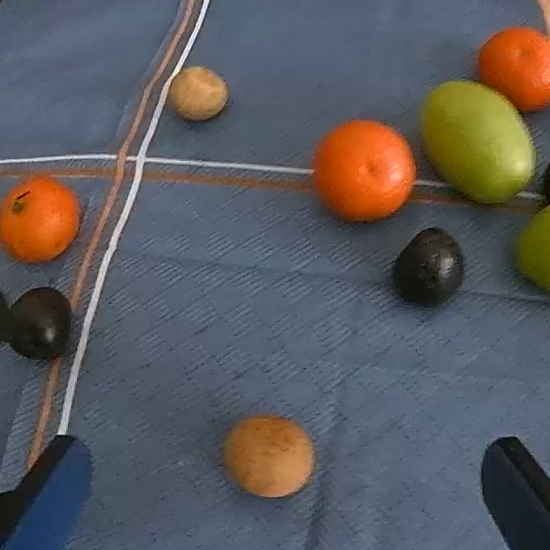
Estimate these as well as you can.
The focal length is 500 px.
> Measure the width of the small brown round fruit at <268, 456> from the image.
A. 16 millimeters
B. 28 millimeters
B.
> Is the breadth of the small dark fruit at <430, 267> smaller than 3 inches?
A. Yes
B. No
A.
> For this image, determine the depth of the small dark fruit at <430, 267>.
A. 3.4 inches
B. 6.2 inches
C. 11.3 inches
B.
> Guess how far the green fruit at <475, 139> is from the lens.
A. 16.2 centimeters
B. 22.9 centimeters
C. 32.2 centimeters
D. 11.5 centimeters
A.
